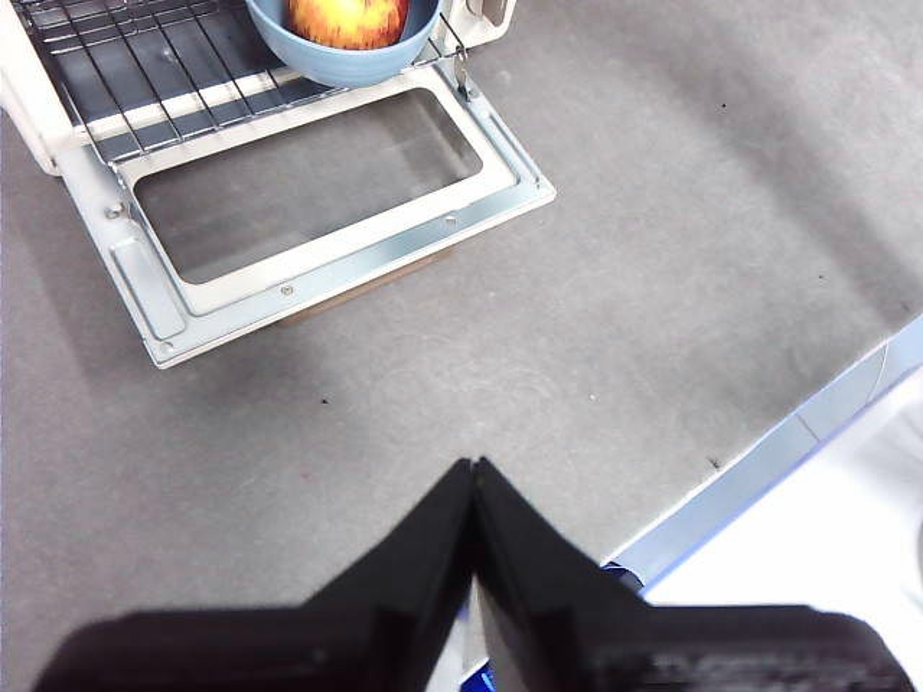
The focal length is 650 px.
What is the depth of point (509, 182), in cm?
47.3
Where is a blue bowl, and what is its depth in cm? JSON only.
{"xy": [328, 65], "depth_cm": 39.0}
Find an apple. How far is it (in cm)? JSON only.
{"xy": [361, 25], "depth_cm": 41.8}
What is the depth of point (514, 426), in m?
0.443
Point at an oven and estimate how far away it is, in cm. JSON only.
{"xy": [245, 191], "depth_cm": 47.8}
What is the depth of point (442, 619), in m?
0.089
